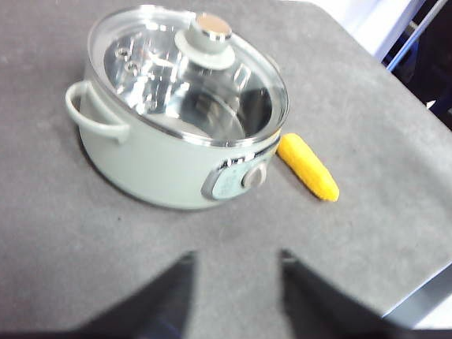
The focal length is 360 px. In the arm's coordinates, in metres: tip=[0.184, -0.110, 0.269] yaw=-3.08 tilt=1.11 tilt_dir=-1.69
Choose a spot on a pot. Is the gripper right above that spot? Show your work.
Pot: at (165, 149)
Spot straight below the gripper: below the image
Error right in the image ≈ -0.026 m
Error up in the image ≈ 0.201 m
Image right, in the arm's axes = (cos(yaw), sin(yaw)) = (cos(-3.08), sin(-3.08)) = (-0.998, -0.062)
Image up, in the arm's axes = (-sin(yaw), cos(yaw)) = (0.062, -0.998)
Move = error right × image right + error up × image up = -0.026 × (-0.998, -0.062) + 0.201 × (0.062, -0.998) = (0.038, -0.199) m
New position = tip + move = (0.184, -0.110) + (0.038, -0.199) = (0.222, -0.309) m
Length of the move = √(0.038² + (-0.199)²) = 0.203 m
Lined up (within 0.02 m)? 0.203 ≥ 0.02, so no
